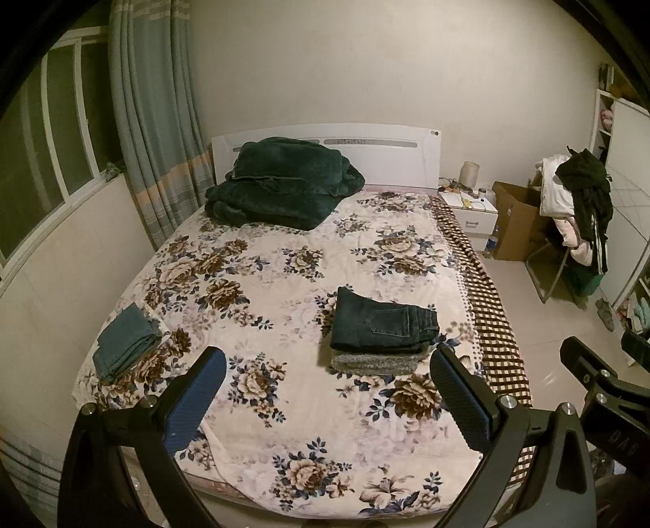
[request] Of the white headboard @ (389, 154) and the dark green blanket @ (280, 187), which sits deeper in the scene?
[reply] white headboard
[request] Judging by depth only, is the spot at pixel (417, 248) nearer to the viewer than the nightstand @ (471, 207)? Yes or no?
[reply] yes
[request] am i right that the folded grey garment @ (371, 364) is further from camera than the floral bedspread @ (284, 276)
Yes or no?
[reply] no
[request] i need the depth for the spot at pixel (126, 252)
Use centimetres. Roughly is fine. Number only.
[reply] 116
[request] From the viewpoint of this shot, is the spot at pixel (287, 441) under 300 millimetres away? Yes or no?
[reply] no
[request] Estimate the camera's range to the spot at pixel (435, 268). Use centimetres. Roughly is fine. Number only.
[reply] 102
